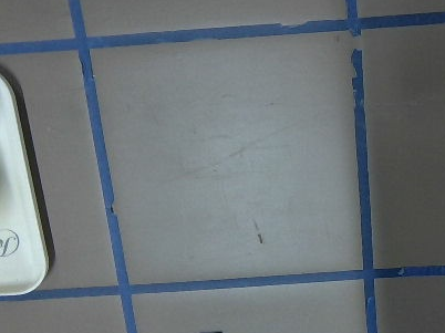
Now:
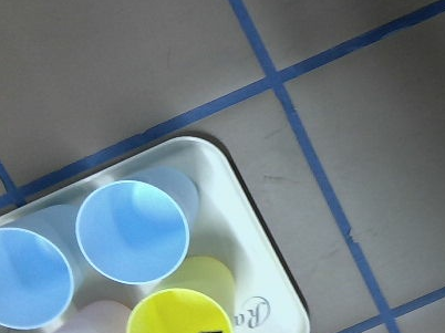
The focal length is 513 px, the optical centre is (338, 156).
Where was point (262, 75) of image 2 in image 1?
[72, 36]
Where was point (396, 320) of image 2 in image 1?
[132, 296]
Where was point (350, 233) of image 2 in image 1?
[112, 205]
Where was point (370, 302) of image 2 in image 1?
[112, 272]
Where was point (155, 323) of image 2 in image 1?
out of view
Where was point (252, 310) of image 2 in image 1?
[3, 241]
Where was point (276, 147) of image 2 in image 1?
[66, 103]
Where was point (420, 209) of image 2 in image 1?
[183, 206]
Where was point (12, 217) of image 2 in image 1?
out of view
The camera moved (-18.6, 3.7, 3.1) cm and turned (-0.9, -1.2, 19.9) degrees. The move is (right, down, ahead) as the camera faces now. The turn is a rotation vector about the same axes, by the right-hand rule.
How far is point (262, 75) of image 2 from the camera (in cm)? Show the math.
In image 1: (72, 36)
Lens distortion: small
Without the rotation = (72, 36) rotated by (0.9, 1.2, -19.9) degrees = (59, 124)
Shift in x = 59 - 262 = -203 px
Pixels from centre = 59 - 338 = -279 px
Depth = (focal length * move right - pixels from centre * move ahead) / shift = (513 * (-18.6) - (-279) * 3.1) / (-203) = (-9541.8 - (-864.9)) / (-203) = -8676.9 / (-203) = 42.7 cm
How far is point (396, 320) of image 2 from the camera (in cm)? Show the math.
In image 1: (132, 296)
Lens distortion: small
Without the rotation = (132, 296) rotated by (0.9, 1.2, -19.9) degrees = (203, 346)
Shift in x = 203 - 396 = -193 px
Pixels from centre = 203 - 338 = -135 px
Depth = (focal length * move right - pixels from centre * move ahead) / shift = (513 * (-18.6) - (-135) * 3.1) / (-193) = (-9541.8 - (-418.5)) / (-193) = -9123.3 / (-193) = 47.3 cm
